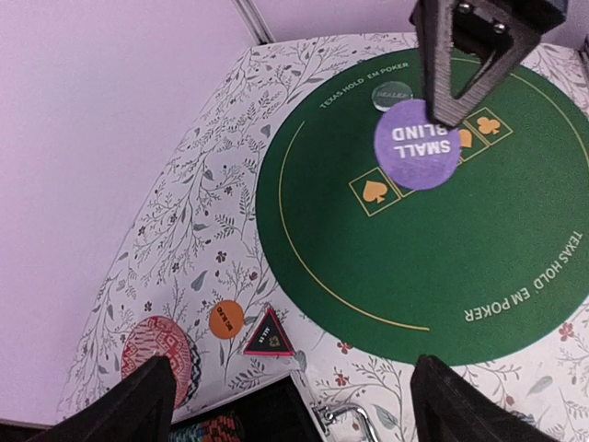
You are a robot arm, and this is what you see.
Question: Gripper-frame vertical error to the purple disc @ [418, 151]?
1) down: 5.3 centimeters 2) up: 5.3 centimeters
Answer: 2)

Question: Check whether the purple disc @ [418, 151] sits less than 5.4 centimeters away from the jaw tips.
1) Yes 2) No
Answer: 2)

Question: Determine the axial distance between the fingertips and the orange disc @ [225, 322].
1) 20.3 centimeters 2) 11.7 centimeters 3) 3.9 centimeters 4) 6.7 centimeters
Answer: 1)

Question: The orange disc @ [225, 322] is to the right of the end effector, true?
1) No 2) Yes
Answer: 1)

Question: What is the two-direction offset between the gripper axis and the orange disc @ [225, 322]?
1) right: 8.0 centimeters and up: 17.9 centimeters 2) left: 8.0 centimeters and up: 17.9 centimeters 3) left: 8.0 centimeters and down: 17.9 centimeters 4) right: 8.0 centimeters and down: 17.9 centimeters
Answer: 3)

